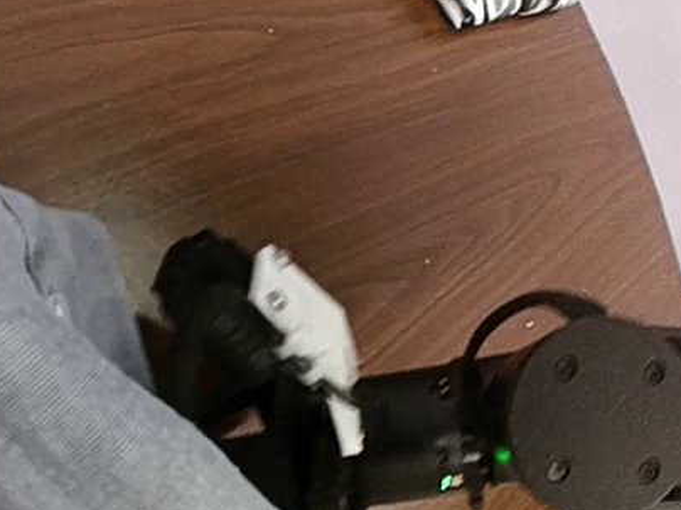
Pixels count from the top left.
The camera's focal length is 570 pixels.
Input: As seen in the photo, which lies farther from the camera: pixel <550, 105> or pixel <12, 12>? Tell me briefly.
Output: Pixel <550, 105> is further away.
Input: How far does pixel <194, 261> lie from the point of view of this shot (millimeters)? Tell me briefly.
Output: Estimated at 175 millimetres.
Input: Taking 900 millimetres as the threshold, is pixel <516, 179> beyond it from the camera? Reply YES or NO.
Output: NO
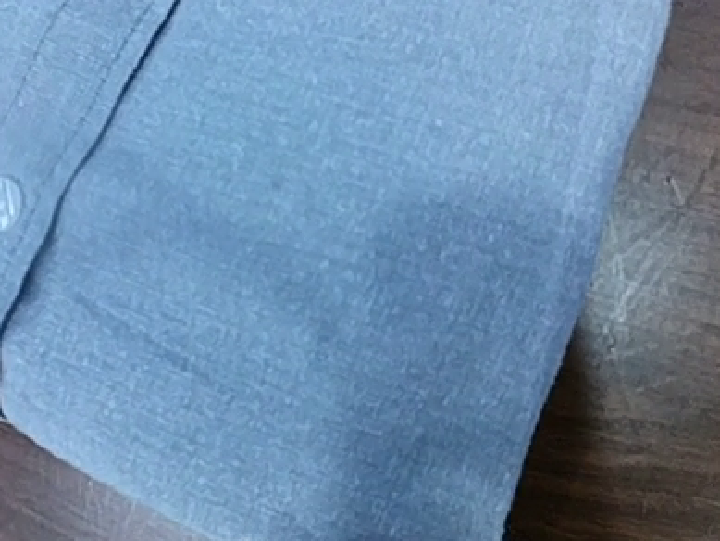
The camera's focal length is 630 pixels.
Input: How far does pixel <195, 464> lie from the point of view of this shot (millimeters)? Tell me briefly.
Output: Estimated at 129 millimetres.
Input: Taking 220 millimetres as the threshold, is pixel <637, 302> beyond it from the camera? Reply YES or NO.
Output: NO
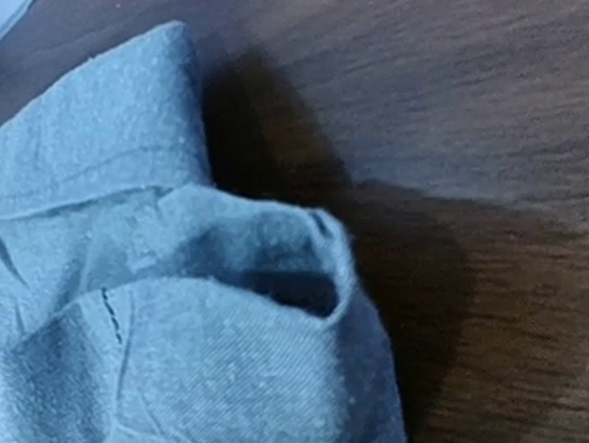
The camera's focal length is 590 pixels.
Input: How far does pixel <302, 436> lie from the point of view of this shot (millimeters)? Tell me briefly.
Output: Estimated at 74 millimetres.
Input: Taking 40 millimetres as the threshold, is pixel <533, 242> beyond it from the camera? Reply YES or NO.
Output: YES
